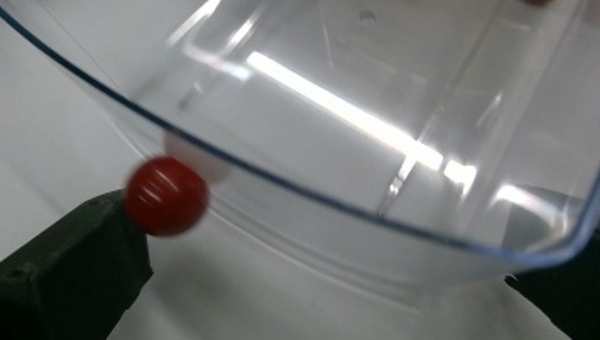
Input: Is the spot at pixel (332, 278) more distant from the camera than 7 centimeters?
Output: yes
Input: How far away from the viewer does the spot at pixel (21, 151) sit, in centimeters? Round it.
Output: The depth is 13 centimeters.
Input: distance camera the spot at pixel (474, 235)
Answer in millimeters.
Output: 109 millimeters or so.
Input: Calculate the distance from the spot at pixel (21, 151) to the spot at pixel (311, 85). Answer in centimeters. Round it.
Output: They're about 11 centimeters apart.
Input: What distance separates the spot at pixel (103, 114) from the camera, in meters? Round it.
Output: I'd estimate 0.14 meters.
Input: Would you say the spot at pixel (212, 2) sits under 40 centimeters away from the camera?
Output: yes
